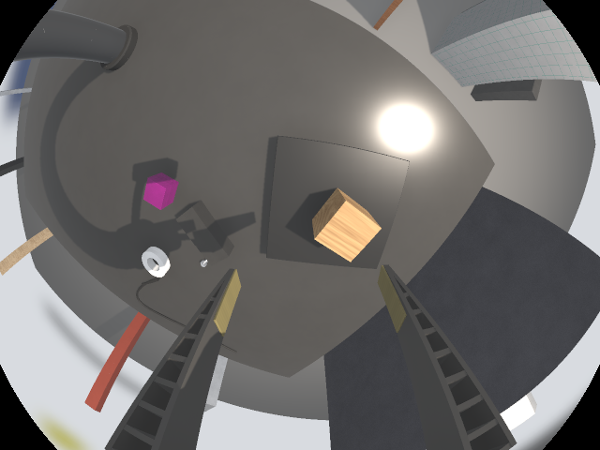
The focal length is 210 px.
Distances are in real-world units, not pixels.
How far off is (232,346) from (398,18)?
70.67 inches

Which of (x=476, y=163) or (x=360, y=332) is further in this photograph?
(x=360, y=332)

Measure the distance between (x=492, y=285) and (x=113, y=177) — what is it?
79.3 cm

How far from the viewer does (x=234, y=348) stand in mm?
456

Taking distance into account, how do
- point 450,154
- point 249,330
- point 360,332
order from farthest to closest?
point 360,332 > point 249,330 > point 450,154

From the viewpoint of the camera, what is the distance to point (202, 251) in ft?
0.961

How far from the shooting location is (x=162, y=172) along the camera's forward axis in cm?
27.1

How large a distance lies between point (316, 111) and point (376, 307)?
377 mm

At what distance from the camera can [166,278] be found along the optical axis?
0.361 metres

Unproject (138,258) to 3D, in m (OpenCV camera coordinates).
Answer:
(-0.346, 0.071, 0.342)

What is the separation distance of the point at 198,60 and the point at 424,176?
381 millimetres

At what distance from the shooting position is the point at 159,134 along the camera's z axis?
9.67 inches

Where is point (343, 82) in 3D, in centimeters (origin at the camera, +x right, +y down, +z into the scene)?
(5.8, -18.8, 22.3)

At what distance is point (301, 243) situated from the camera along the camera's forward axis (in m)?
0.296

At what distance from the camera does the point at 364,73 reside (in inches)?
8.49

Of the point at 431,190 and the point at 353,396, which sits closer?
the point at 431,190

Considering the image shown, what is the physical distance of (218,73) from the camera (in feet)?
0.703
